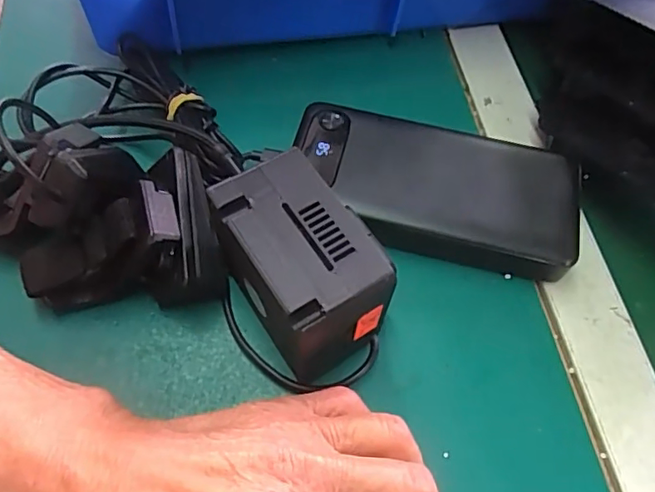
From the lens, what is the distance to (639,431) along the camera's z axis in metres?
0.25

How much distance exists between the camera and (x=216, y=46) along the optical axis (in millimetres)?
346

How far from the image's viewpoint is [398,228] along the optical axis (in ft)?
0.92

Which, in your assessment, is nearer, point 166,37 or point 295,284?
point 295,284

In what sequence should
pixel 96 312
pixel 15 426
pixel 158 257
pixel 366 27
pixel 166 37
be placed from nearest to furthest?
pixel 15 426 < pixel 158 257 < pixel 96 312 < pixel 166 37 < pixel 366 27

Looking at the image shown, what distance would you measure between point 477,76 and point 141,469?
30.7 cm

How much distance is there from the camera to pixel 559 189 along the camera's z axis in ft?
0.97

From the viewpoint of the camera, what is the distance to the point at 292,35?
35.4 cm

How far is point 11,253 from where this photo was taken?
27.9cm

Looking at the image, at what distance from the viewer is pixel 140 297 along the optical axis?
0.881 ft

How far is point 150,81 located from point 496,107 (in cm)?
21.3

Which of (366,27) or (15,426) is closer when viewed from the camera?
(15,426)

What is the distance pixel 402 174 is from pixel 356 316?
10.4cm

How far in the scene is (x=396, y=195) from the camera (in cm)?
28.3

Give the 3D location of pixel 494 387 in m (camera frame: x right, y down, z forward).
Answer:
(0.079, 0.067, 0.258)

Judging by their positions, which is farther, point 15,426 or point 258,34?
point 258,34

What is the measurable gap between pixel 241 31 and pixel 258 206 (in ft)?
0.56

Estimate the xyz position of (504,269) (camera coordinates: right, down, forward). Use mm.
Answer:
(93, 12, 287)

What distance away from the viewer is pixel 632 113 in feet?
0.96

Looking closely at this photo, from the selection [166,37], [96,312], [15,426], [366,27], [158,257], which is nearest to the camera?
[15,426]

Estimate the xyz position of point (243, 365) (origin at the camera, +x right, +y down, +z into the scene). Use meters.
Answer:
(-0.040, 0.056, 0.258)

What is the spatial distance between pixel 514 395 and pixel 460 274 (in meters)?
0.07

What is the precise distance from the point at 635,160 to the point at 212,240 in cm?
22.3
